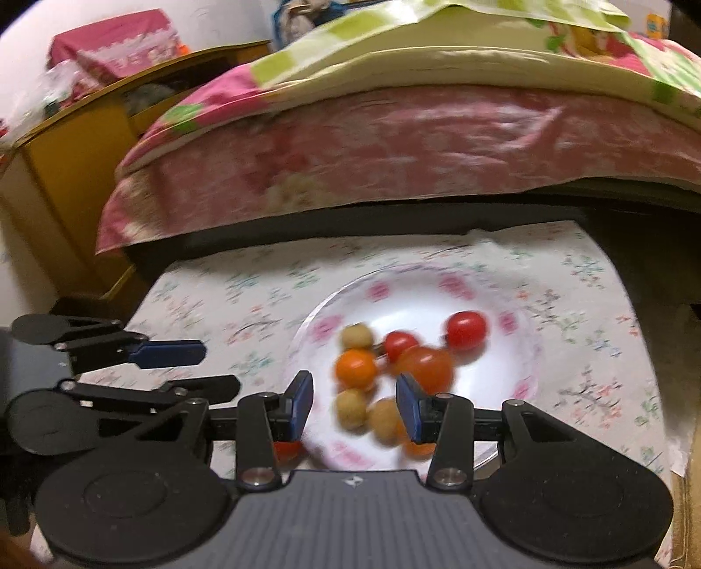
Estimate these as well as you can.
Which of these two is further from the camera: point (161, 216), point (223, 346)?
point (161, 216)
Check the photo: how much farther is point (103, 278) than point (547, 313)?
~45.9 centimeters
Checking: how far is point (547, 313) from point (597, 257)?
~10.4 centimeters
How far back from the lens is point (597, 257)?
~26.5 centimeters
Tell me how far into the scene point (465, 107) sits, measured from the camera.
~25.6 centimeters
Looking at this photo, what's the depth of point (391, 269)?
~28.0 centimeters
